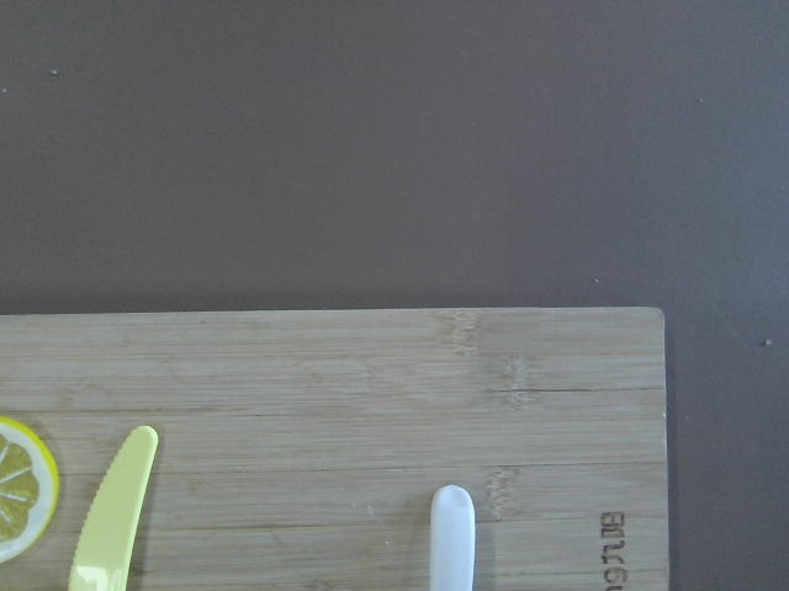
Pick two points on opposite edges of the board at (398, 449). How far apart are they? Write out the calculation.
Real size ~ 24.6 cm
Edges: (52, 449), (665, 449)
Size in pixels = 665 - 52 = 613 px
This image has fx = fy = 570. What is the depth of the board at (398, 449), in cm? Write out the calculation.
Distance = focal length * real size / size in pixels = 570 * 24.6 / 613 = 22.9 cm
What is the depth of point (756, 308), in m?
0.26
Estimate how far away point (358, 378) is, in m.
0.23
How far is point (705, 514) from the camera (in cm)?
25.3
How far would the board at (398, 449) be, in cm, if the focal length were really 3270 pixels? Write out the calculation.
Distance = focal length * real size / size in pixels = 3270 * 24.6 / 613 = 131.2 cm
